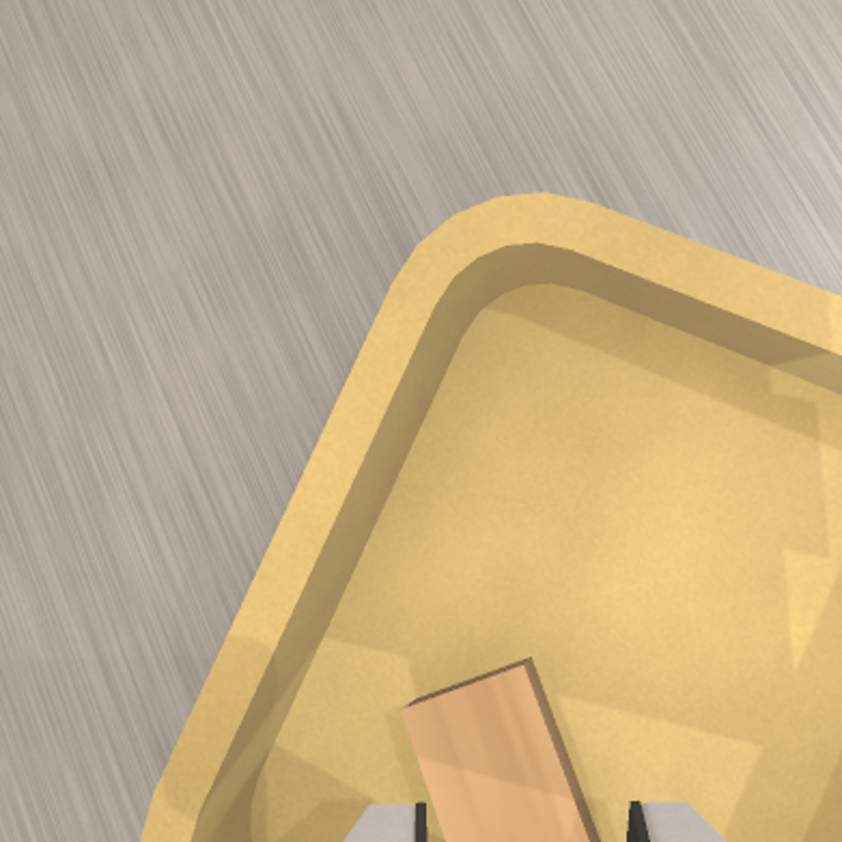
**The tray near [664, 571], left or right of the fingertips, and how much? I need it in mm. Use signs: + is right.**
24

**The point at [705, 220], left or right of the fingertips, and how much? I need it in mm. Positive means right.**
33

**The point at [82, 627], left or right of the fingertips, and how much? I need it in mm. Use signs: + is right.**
-76

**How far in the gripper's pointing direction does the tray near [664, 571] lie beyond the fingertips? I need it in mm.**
36

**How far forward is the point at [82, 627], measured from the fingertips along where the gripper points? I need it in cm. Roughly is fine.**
5

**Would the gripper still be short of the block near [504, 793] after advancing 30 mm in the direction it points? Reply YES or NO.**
NO

